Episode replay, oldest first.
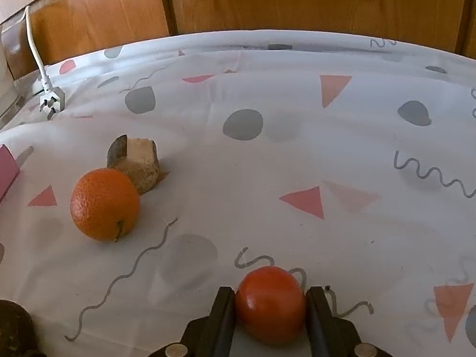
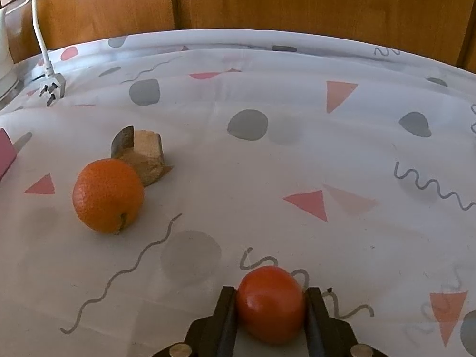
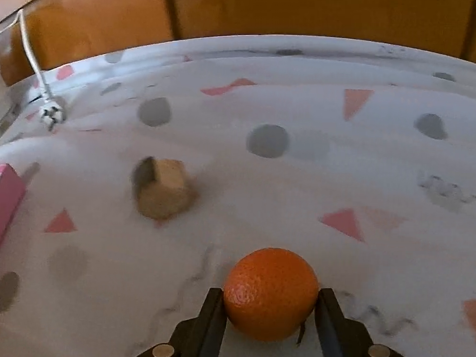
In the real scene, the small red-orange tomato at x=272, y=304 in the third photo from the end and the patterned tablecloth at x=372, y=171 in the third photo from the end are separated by 11cm, point to point.
